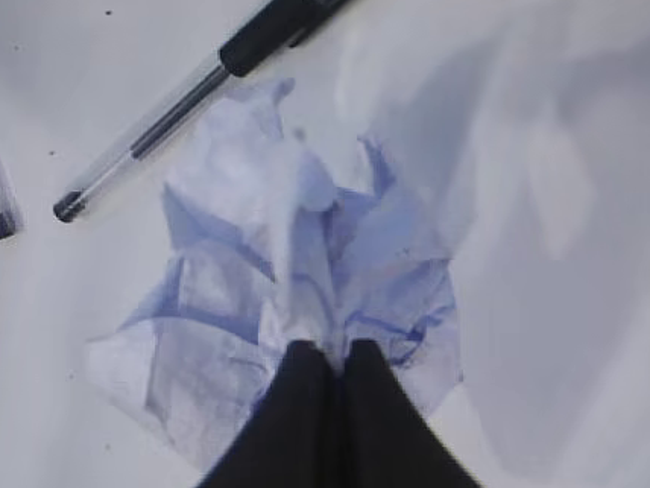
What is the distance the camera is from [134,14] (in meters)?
0.221

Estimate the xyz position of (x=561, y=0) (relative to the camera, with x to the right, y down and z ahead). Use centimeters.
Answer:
(5.5, -5.6, 17.0)

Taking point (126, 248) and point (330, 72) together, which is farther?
point (126, 248)

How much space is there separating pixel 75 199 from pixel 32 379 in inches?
3.19

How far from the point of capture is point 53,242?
0.261 m

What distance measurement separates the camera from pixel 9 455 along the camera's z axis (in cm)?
30.1

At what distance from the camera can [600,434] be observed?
19.7cm

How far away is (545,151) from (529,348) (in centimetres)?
5.3

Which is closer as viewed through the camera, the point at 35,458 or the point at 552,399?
the point at 552,399

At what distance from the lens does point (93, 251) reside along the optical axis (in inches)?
10.00

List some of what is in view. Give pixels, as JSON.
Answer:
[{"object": "paper", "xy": [225, 291]}]

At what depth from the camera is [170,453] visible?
0.264 m

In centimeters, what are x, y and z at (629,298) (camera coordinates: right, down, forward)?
(7.5, 1.3, 18.4)

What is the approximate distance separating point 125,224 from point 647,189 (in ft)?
0.517

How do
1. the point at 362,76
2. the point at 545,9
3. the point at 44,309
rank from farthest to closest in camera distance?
the point at 44,309 > the point at 362,76 > the point at 545,9

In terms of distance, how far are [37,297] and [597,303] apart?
0.191 metres

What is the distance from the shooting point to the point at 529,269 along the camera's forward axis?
0.192 m

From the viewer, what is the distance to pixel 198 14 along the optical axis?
211 millimetres
